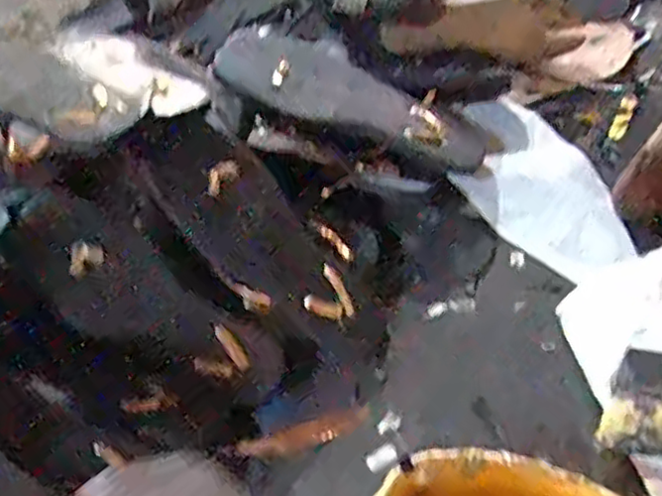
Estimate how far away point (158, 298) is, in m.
0.53
